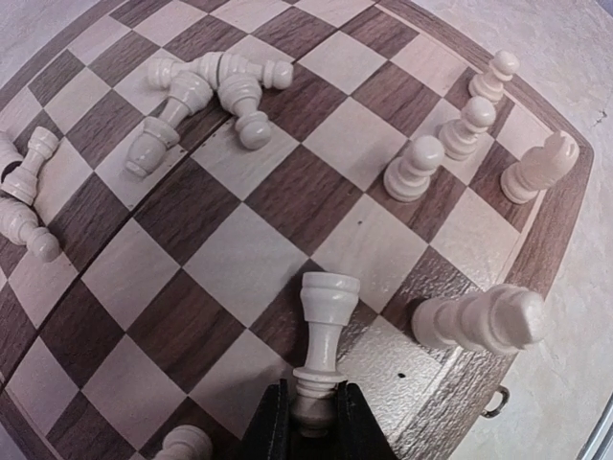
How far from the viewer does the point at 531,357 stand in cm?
12.8

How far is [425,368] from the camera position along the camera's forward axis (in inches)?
4.05

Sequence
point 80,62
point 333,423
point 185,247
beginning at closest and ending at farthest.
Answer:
point 333,423, point 185,247, point 80,62

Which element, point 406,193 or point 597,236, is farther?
point 597,236

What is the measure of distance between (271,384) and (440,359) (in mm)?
57

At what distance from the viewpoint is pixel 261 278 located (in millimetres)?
109

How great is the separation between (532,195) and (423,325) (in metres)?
0.071

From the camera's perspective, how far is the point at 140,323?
0.102 metres

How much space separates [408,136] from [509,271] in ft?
0.216

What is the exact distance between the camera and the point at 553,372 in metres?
0.126

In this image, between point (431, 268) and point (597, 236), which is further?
point (597, 236)

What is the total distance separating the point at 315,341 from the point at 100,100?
137 millimetres

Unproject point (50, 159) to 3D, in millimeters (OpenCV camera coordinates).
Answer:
(-113, -31, 117)

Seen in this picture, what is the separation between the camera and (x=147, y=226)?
111 mm

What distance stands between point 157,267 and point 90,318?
3.3 centimetres

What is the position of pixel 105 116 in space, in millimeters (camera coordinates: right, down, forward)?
(-88, -50, 124)

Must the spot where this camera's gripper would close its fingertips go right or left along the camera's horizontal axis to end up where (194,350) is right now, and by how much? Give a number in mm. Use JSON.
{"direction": "left", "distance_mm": 38}

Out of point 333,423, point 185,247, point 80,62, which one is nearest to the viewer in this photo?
point 333,423

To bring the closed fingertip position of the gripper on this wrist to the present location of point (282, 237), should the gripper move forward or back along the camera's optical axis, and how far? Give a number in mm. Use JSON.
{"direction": "forward", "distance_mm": 18}

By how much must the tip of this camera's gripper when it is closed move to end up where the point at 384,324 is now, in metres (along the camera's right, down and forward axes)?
(0.024, -0.020, 0.012)

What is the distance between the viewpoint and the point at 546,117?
0.136 meters

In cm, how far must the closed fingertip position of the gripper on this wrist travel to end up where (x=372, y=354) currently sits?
2.4

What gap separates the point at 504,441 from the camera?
0.381 ft

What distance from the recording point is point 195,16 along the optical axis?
0.142m

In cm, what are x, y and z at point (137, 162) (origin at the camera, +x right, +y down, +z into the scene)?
(-5.9, -2.4, 10.5)

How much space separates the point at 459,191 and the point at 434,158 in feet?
0.111

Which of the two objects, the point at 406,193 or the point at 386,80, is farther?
the point at 386,80
